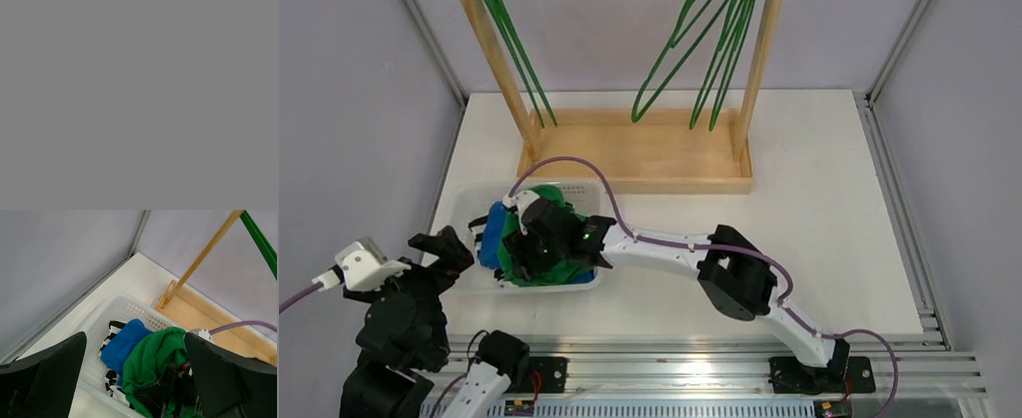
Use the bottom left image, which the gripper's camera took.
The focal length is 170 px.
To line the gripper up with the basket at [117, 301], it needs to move 0.06 m left.
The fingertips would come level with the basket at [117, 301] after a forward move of 0.25 m.
